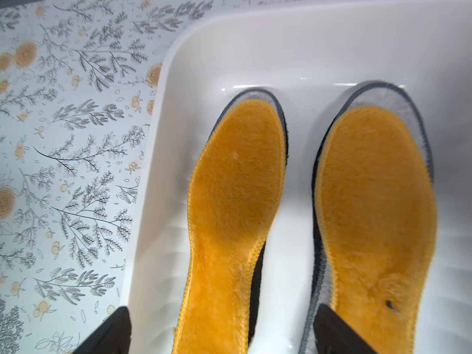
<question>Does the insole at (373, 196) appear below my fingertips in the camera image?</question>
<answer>No.</answer>
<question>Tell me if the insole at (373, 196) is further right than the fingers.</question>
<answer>Yes.</answer>
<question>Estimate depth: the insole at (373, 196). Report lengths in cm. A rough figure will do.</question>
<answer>16</answer>
